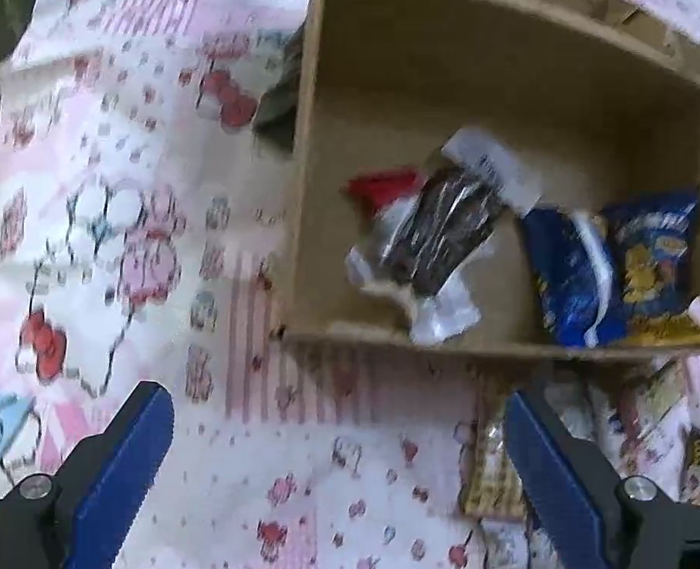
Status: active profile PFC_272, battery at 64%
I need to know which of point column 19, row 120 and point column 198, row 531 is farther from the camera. point column 19, row 120
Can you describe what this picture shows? A gripper is above a pink and white cartoon-print cloth, with a cardboard box holding a few wrapped snacks and more packets lying beside it.
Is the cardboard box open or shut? Open
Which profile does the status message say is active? The active profile is PFC_272.
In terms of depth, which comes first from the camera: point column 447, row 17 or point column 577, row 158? point column 447, row 17
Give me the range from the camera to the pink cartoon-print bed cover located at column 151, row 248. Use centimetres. 26.3
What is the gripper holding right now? Nothing
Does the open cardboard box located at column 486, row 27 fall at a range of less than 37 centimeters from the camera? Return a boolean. true
